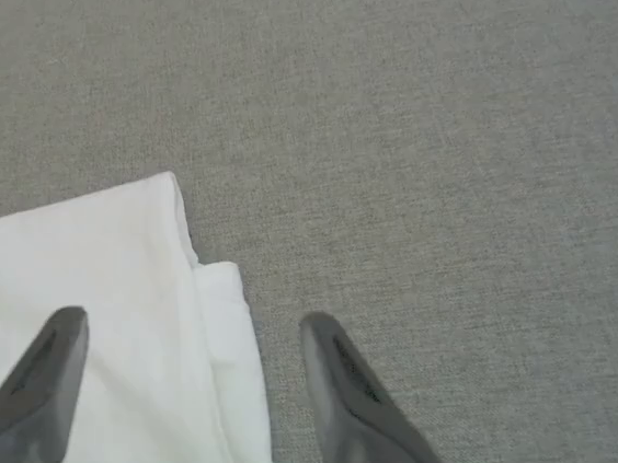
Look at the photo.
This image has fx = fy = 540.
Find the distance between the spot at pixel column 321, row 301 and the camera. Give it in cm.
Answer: 18.4 centimetres
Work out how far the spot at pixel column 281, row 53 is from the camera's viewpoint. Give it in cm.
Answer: 25.2 centimetres
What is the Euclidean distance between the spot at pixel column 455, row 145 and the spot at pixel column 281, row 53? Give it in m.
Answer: 0.089 metres
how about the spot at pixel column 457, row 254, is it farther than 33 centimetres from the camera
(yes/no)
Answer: no
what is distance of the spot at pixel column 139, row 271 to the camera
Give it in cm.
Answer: 18.2 centimetres
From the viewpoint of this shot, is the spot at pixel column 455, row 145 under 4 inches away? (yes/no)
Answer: no
